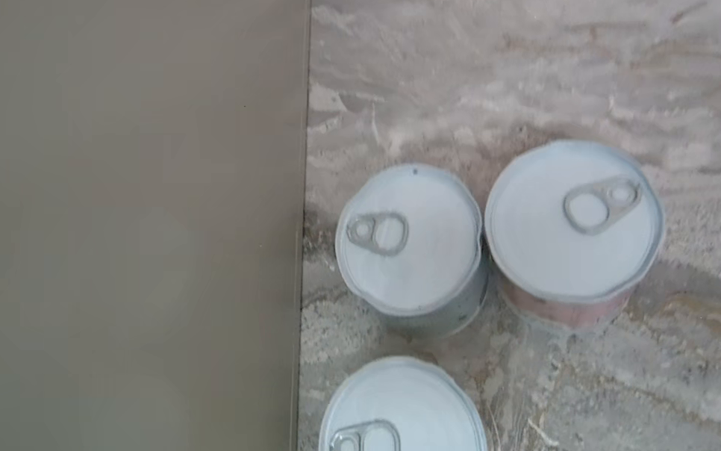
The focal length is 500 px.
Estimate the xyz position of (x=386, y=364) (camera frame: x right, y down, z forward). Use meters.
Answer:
(0.011, 0.061, 0.233)

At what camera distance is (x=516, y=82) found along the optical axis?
0.337m

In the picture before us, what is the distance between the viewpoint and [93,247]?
0.515 ft

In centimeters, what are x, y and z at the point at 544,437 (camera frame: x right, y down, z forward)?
(9.4, 10.3, 25.8)

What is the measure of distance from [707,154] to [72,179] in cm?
31.2

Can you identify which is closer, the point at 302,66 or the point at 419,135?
the point at 419,135

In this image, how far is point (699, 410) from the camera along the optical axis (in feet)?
0.800

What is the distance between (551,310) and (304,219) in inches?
6.78

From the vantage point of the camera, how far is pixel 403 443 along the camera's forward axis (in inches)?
8.64

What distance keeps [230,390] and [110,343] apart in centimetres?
8.0

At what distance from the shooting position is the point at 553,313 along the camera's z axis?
0.797 ft

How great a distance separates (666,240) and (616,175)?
69 mm

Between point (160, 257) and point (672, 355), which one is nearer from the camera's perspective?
point (160, 257)

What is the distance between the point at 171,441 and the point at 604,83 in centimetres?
30.5

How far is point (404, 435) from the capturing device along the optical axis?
220 mm

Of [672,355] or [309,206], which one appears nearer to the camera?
[672,355]

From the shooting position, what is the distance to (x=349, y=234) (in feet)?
0.862

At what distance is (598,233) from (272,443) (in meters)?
0.189

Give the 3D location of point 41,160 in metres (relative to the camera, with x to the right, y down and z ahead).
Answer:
(-0.092, -0.017, 0.142)

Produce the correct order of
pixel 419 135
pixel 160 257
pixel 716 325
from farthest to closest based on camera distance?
pixel 419 135, pixel 716 325, pixel 160 257

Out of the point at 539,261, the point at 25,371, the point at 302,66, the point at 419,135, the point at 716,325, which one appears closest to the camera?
the point at 25,371

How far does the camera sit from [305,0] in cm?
40.6

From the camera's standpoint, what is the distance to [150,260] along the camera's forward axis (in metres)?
0.183
